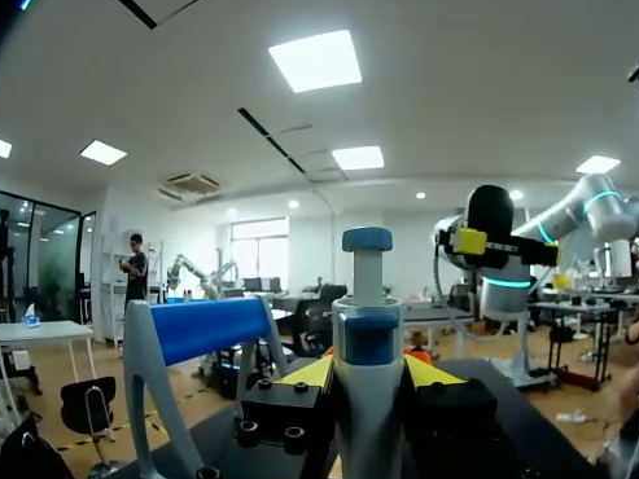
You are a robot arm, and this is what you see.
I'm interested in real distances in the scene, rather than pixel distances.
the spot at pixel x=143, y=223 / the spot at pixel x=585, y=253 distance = 9.19 meters
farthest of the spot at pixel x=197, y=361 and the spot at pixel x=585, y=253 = The spot at pixel x=585, y=253
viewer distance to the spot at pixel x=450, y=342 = 3.58 meters
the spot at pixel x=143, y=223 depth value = 4.31 meters
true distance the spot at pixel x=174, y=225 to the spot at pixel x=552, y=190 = 7.36 meters
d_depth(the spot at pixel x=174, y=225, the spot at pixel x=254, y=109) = 2.70 meters
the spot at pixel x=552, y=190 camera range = 3.64 meters
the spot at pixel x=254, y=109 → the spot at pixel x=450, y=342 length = 3.98 meters
